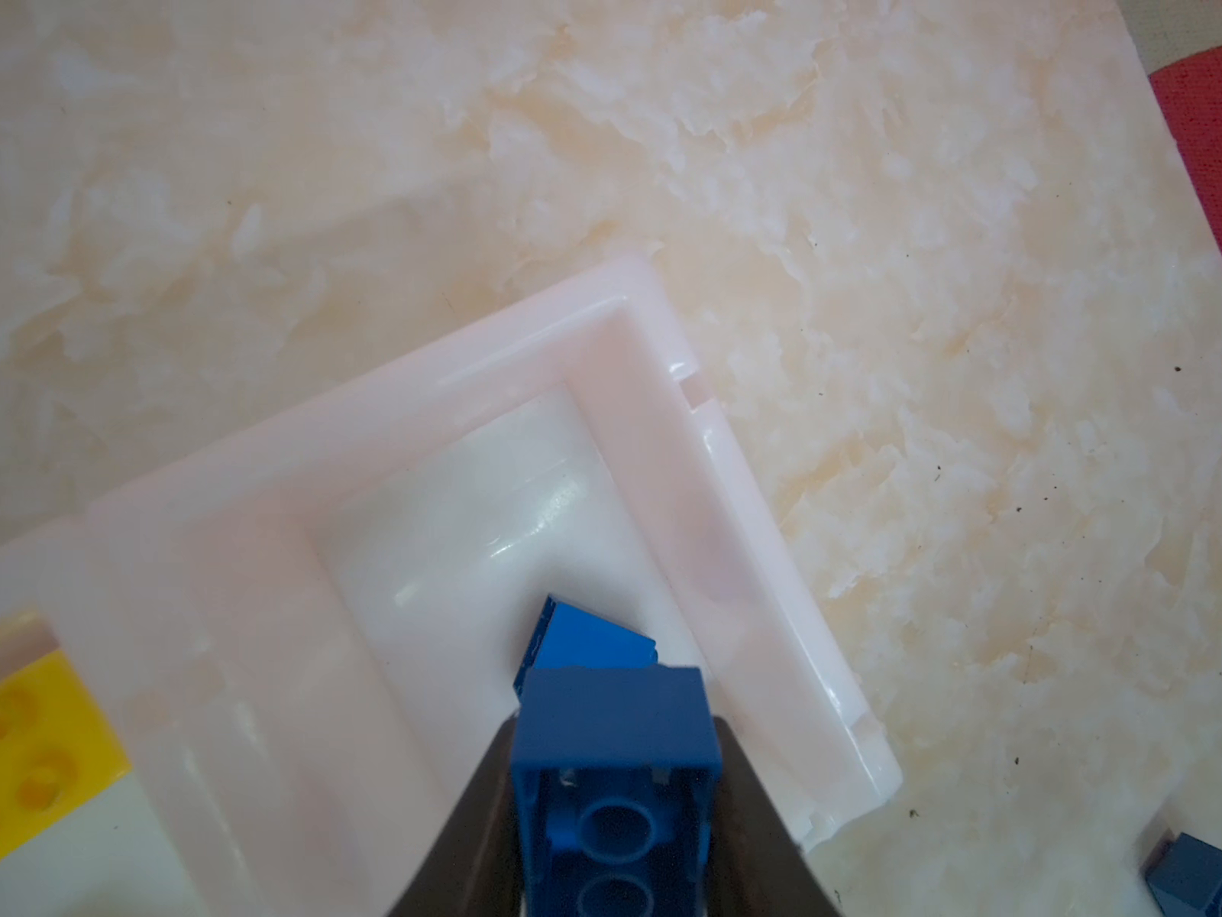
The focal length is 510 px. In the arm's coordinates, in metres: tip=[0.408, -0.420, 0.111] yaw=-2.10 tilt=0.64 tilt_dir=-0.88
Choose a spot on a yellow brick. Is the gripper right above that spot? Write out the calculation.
Yellow brick: at (19, 756)
Where the gripper would land: (608, 745)
Offset right in the picture ≈ -0.120 m
Offset up in the picture ≈ -0.009 m
Picture right, in the arm's axes = (cos(yaw), sin(yaw)) = (cos(-2.10), sin(-2.10)) = (-0.505, -0.863)
Picture up, in the arm's axes = (-sin(yaw), cos(yaw)) = (0.863, -0.505)
Move = offset right · picture right + offset up · picture up = -0.120 · (-0.505, -0.863) + (-0.009) · (0.863, -0.505) = (0.053, 0.108) m
New position = tip + move = (0.408, -0.420) + (0.053, 0.108) = (0.461, -0.312) m
Length of the move = √(0.053² + 0.108²) = 0.120 m
Lined up (within 0.02 m)? 0.120 ≥ 0.02, so no
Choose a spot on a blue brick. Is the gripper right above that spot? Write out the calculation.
Blue brick: at (1195, 880)
Where the gripper would land: (608, 745)
Offset right in the picture ≈ 0.300 m
Offset up in the picture ≈ -0.118 m
Picture right, in the arm's axes = (cos(yaw), sin(yaw)) = (cos(-2.10), sin(-2.10)) = (-0.505, -0.863)
Picture up, in the arm's axes = (-sin(yaw), cos(yaw)) = (0.863, -0.505)
Move = offset right · picture right + offset up · picture up = 0.300 · (-0.505, -0.863) + (-0.118) · (0.863, -0.505) = (-0.253, -0.199) m
New position = tip + move = (0.408, -0.420) + (-0.253, -0.199) = (0.155, -0.619) m
Length of the move = √((-0.253)² + (-0.199)²) = 0.322 m
Lined up (within 0.02 m)? 0.322 ≥ 0.02, so no
